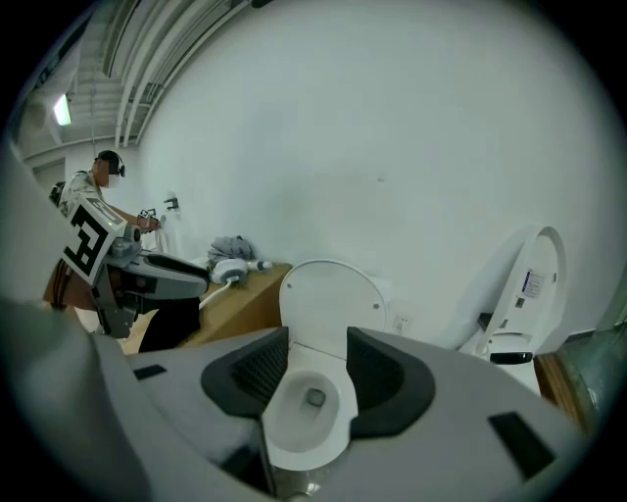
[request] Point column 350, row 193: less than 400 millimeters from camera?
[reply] No.
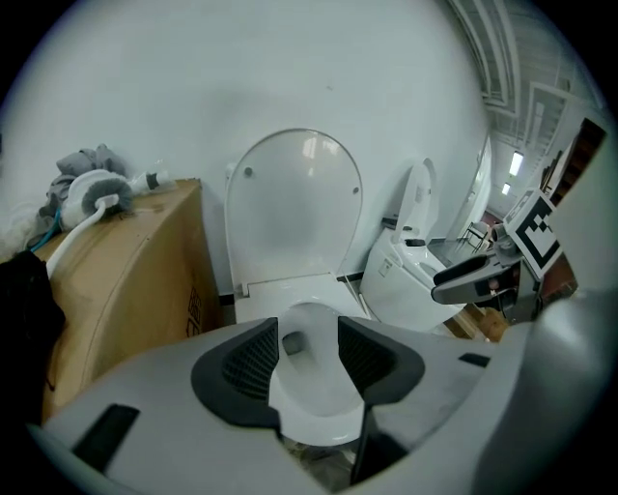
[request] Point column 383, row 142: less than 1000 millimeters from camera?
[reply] Yes.
